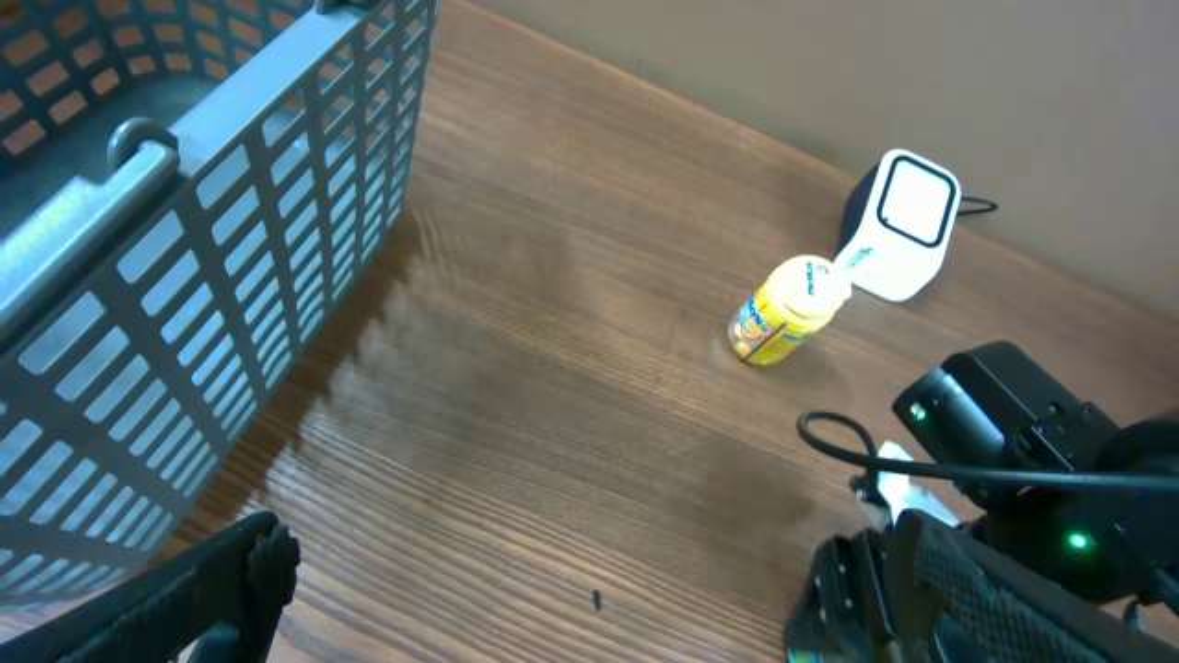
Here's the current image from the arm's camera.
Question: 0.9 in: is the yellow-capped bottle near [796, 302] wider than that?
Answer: yes

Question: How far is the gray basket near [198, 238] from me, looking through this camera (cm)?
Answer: roughly 21.9 cm

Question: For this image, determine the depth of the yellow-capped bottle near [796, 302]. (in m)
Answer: roughly 0.446 m

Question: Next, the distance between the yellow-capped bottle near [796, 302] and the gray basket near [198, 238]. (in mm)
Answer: roughly 376 mm

